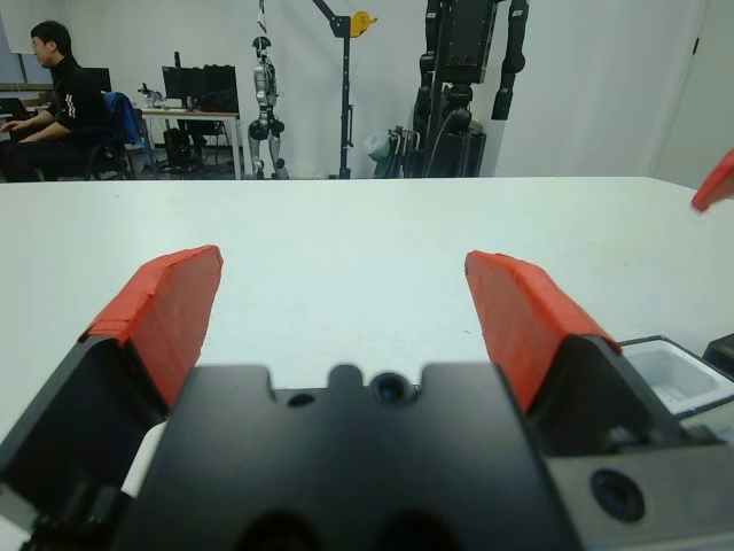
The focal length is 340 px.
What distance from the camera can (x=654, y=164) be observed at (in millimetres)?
3052

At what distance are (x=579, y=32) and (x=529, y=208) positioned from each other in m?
3.29

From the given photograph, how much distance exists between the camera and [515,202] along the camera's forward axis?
553 mm

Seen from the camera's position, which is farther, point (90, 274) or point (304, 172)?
point (304, 172)

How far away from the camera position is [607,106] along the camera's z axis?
2890 millimetres

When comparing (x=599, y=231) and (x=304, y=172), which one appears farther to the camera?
(x=304, y=172)

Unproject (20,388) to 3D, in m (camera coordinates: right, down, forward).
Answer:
(-0.164, 0.050, 0.169)

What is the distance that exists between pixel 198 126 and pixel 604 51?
385.9cm

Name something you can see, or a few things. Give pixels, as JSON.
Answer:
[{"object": "person", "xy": [59, 105]}]

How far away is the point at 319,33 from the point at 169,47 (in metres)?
1.61

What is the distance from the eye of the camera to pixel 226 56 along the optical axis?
3679 millimetres

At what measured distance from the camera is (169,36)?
359.7cm

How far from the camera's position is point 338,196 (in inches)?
22.05

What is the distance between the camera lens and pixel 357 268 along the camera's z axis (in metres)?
0.31

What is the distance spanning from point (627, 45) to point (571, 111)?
60.1cm

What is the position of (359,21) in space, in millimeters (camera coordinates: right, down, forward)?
(133, -2750, 3520)

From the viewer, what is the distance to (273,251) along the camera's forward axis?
1.118 feet

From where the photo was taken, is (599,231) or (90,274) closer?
(90,274)
